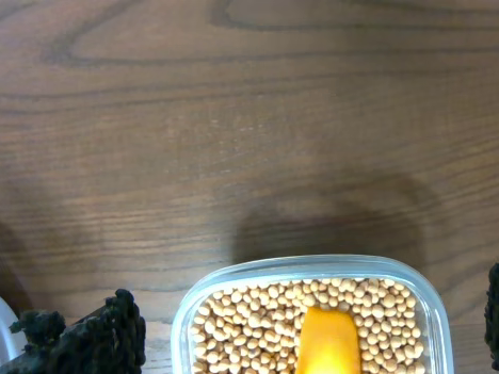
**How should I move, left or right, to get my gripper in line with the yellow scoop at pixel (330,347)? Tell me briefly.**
Pretty sure it's right.

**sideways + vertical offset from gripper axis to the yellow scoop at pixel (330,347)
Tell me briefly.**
Go 15 millimetres to the right and 87 millimetres down.

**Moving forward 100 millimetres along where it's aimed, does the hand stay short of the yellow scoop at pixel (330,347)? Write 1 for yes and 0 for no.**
0

